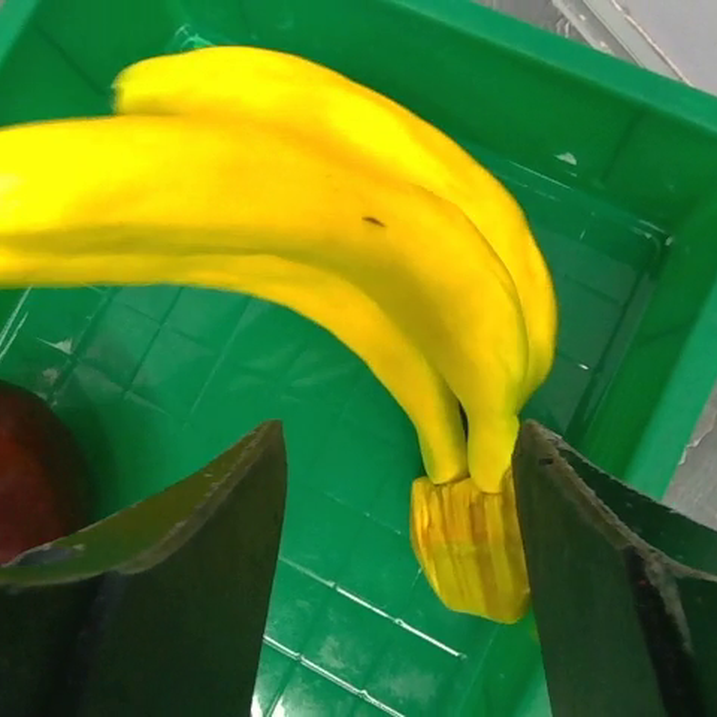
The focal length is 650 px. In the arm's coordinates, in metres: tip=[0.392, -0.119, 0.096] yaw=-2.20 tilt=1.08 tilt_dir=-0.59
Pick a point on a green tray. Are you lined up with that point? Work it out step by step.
Green tray: pixel (702, 194)
Where the gripper would land, going straight down: (417, 451)
Gap right in the image ≈ 0.094 m
Gap up in the image ≈ 0.080 m
Image right, in the arm's axes = (cos(yaw), sin(yaw)) = (cos(-2.20), sin(-2.20)) = (-0.589, -0.808)
Image up, in the arm's axes = (-sin(yaw), cos(yaw)) = (0.808, -0.589)
Move = gap right · image right + gap up · image up = 0.094 · (-0.589, -0.808) + 0.080 · (0.808, -0.589) = (0.009, -0.123) m
New position = tip + move = (0.392, -0.119) + (0.009, -0.123) = (0.401, -0.242) m
Length of the move = √(0.009² + (-0.123)²) = 0.123 m
Lined up (within 0.02 m)? 0.123 ≥ 0.02, so no
